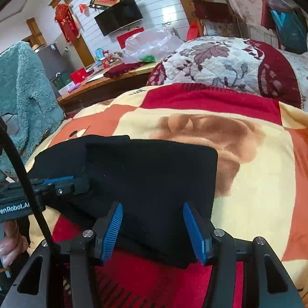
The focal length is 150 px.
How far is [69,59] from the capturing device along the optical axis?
2.099 m

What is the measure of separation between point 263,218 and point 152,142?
155 millimetres

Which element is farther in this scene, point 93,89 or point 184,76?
point 93,89

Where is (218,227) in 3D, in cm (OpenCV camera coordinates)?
(6.5, 7.1, 12.1)

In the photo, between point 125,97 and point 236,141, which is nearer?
point 236,141

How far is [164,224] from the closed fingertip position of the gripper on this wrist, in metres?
0.021

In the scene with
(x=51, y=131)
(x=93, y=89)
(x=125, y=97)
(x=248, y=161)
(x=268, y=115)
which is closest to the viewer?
(x=248, y=161)

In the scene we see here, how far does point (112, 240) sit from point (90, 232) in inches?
0.62

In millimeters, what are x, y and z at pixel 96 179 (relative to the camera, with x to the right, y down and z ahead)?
(-75, 33, 179)

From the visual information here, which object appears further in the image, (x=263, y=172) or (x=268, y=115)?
(x=268, y=115)

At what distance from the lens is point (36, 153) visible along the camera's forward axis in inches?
14.99

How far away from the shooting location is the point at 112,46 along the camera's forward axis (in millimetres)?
1811

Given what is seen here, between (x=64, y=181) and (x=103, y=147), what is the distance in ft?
0.228

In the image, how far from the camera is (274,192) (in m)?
0.125

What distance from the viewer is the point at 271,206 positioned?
4.54 inches

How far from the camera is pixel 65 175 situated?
0.684ft

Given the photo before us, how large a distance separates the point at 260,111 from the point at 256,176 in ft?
0.586

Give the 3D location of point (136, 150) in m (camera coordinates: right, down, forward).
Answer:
(-0.021, -0.005, 0.173)

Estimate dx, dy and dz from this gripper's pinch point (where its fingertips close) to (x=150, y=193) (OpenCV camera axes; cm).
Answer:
(-0.2, -0.7, 2.5)

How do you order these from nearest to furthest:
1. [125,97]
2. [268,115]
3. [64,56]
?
[268,115] → [125,97] → [64,56]

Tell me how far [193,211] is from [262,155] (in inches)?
5.49

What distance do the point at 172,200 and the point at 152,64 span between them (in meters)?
0.728

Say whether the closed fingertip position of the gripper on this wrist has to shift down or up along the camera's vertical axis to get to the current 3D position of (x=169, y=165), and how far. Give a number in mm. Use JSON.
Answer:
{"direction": "up", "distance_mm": 36}

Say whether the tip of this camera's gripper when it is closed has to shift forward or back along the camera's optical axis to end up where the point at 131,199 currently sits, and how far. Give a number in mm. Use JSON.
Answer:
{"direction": "forward", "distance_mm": 26}

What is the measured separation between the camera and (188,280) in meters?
0.093

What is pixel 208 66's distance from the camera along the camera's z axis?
0.350 m

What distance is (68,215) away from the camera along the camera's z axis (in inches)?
6.72
